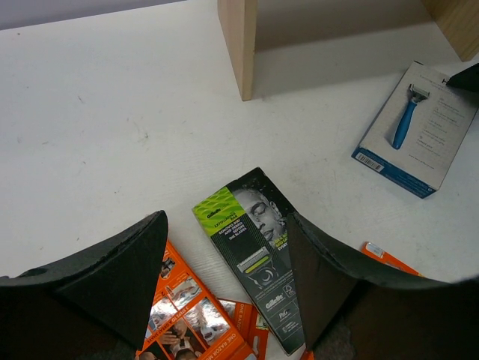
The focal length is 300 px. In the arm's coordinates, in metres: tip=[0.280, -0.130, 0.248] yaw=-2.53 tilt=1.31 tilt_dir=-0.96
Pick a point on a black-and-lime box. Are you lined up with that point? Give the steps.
Black-and-lime box: at (253, 252)
Going straight down, the gripper lands at: (233, 268)
Offset right in the image: about 0.021 m
Offset up in the image: about 0.017 m
Image right, in the arm's axes = (cos(yaw), sin(yaw)) = (cos(-2.53), sin(-2.53)) = (-0.819, -0.574)
Image up, in the arm's axes = (-sin(yaw), cos(yaw)) = (0.574, -0.819)
Move = offset right * image right + offset up * image up = 0.021 * (-0.819, -0.574) + 0.017 * (0.574, -0.819) = (-0.007, -0.026) m
Goal = tip + move = (0.280, -0.130) + (-0.007, -0.026) = (0.273, -0.156) m
Distance to move = sqrt((-0.007)^2 + (-0.026)^2) = 0.027 m
Lined up (within 0.02 m)? 0.027 >= 0.02, so no
